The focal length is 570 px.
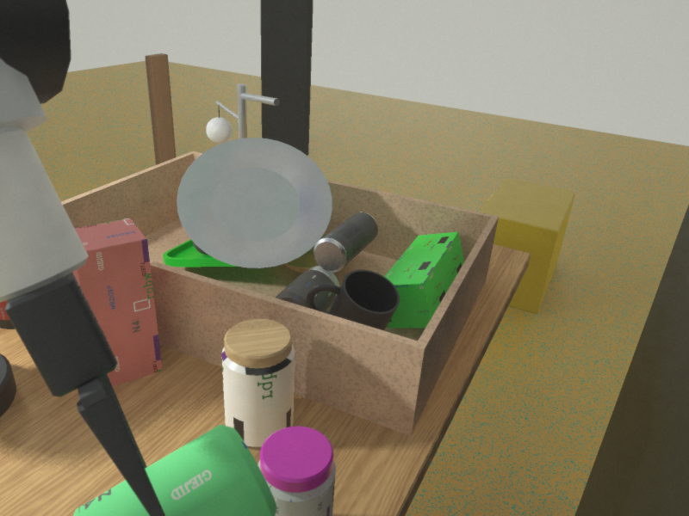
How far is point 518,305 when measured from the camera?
2.049m

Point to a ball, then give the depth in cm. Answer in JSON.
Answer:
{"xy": [219, 130], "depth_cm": 123.1}

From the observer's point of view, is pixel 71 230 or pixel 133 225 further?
pixel 133 225

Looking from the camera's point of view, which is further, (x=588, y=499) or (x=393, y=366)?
(x=588, y=499)

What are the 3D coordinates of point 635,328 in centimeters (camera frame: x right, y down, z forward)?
(102.1, 25.0, 198.6)

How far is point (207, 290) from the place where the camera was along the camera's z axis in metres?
0.673

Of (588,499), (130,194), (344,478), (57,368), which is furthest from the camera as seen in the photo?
(588,499)

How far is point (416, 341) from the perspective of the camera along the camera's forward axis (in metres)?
0.587

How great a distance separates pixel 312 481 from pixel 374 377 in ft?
0.650

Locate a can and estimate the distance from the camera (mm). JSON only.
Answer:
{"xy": [345, 242], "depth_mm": 814}

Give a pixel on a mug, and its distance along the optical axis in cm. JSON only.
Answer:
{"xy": [364, 294], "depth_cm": 77.4}

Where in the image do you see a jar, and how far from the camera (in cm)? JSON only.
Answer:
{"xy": [299, 471], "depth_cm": 43.8}

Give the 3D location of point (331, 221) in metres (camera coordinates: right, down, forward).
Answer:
(-0.024, -0.067, 1.028)

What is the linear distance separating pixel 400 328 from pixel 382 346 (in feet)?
0.686

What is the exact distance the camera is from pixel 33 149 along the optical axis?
298 millimetres

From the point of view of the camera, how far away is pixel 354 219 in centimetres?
87.8

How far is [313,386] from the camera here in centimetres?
66.4

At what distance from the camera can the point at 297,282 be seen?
31.08 inches

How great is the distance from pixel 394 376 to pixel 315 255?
0.883 ft

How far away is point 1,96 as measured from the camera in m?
0.267

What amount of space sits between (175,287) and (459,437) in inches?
40.41
